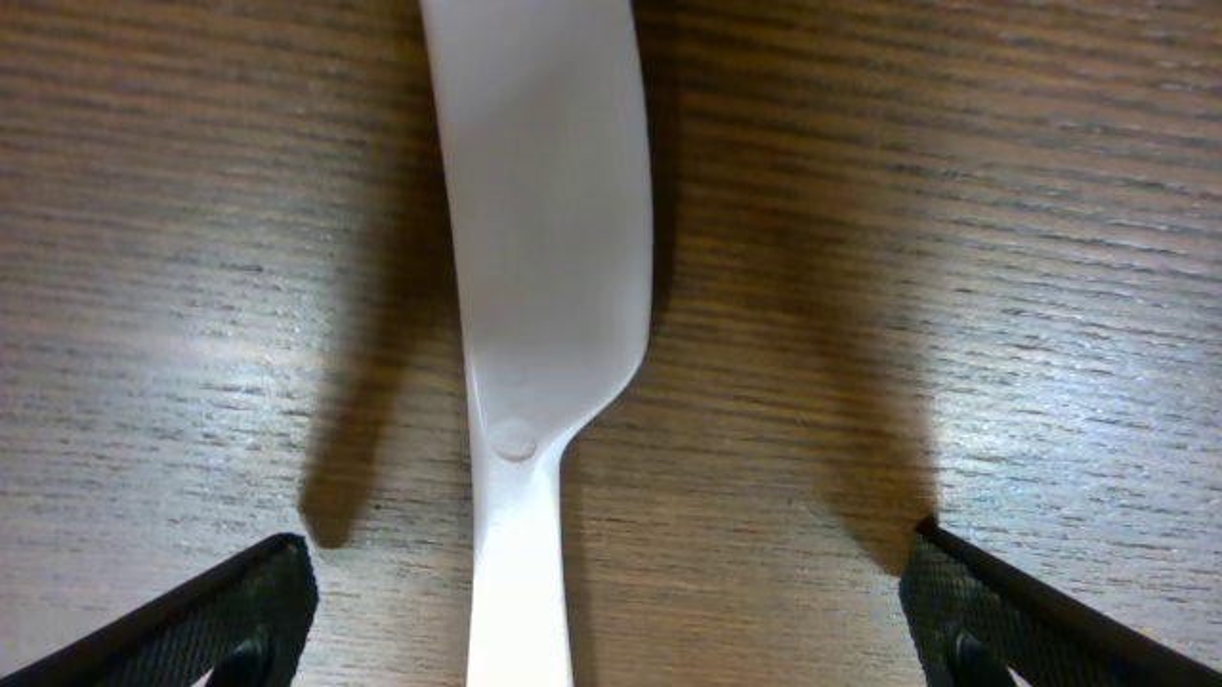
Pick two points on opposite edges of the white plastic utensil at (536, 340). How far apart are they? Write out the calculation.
Physical size ≈ 2.3 cm
Edge pixels: (465, 345), (646, 333)
Size in the image = √((646 − 465)² + (345 − 333)²) = 181 px
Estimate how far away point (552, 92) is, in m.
0.063
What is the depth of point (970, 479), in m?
0.088
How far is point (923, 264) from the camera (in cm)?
7.2
